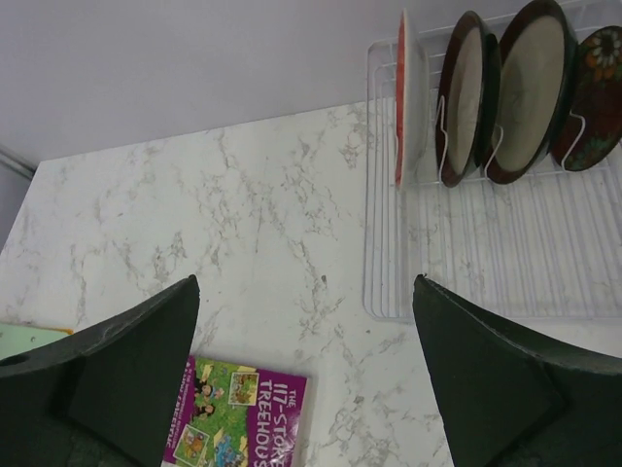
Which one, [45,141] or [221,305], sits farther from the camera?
[45,141]

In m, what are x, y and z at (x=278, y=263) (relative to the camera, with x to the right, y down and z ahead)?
(-0.046, 0.043, 0.571)

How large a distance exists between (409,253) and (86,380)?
477 mm

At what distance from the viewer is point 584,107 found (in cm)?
43.3

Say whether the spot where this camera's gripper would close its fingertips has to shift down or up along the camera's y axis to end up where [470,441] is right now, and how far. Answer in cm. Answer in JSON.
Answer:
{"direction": "down", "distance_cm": 3.3}

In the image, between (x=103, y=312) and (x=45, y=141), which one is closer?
(x=103, y=312)

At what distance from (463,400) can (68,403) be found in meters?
0.093

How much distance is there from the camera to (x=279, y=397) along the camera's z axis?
0.463 meters

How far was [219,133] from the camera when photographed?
73.1cm

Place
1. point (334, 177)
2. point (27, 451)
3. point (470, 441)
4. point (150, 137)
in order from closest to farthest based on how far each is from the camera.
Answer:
point (27, 451) → point (470, 441) → point (334, 177) → point (150, 137)

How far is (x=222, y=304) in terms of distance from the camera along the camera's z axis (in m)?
0.571

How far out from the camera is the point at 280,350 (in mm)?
513

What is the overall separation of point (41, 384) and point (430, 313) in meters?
0.108

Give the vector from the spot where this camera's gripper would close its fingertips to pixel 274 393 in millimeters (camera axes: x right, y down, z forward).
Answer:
(-41, 175, 318)

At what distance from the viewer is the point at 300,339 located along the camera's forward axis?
1.678ft

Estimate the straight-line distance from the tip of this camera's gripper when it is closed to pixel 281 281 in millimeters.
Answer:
412

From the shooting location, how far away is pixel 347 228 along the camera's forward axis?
1.841ft

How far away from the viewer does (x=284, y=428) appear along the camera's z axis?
44.5 centimetres

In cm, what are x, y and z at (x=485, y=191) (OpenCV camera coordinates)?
(24.2, -5.9, 52.1)

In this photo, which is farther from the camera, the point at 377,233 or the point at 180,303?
the point at 377,233

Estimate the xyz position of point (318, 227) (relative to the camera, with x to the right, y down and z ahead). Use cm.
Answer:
(1.4, -1.1, 57.7)

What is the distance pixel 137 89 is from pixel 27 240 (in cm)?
39.9

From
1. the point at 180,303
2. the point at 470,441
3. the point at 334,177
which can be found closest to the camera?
the point at 470,441

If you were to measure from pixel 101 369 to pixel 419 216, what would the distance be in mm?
498

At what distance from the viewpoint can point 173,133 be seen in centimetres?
76.2

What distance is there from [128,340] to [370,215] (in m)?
0.488

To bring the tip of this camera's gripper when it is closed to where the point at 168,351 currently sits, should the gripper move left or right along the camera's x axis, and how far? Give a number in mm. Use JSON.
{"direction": "left", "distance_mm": 42}
